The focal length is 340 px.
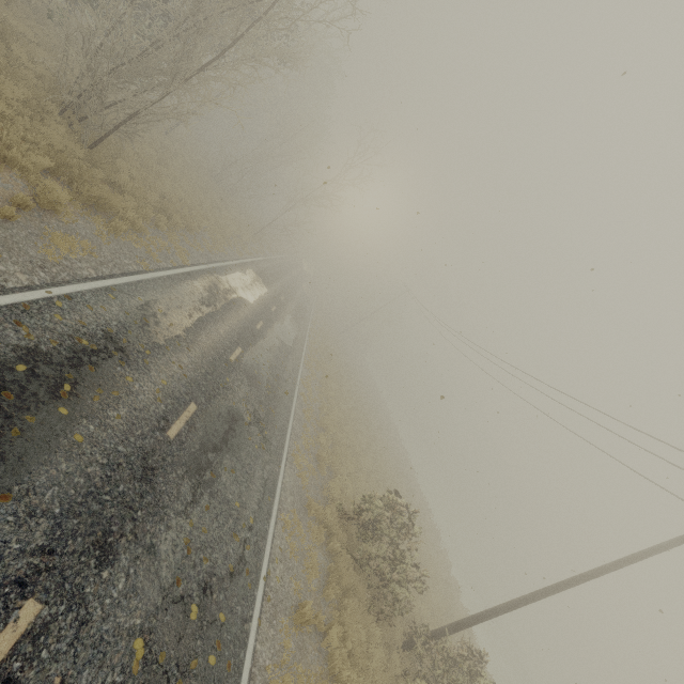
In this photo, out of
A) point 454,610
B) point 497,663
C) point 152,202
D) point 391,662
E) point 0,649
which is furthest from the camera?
point 497,663

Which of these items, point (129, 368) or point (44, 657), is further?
point (129, 368)

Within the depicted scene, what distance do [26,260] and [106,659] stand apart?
705 centimetres

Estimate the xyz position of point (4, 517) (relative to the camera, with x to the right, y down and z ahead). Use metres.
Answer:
(-3.97, 2.07, 4.02)

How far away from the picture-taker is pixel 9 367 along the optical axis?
5.12 meters

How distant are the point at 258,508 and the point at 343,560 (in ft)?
13.4

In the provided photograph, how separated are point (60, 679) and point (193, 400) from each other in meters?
5.51

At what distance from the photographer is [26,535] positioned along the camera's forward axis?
4.10m

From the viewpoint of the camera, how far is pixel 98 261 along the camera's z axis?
29.4 ft

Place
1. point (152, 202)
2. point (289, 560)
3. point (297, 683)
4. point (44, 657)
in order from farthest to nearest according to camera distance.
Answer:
point (152, 202) > point (289, 560) > point (297, 683) > point (44, 657)

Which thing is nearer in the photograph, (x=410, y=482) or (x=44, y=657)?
(x=44, y=657)

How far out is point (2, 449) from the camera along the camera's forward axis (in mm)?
4410

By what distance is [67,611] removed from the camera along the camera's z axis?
4.04 meters

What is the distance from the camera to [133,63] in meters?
11.0

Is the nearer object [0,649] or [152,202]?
[0,649]

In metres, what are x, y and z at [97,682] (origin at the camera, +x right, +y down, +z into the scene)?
(-2.81, 3.91, 3.93)

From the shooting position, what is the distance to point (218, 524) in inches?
278

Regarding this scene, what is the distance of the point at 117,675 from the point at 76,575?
4.16 ft

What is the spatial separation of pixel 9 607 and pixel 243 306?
1404cm

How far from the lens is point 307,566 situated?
9.41m
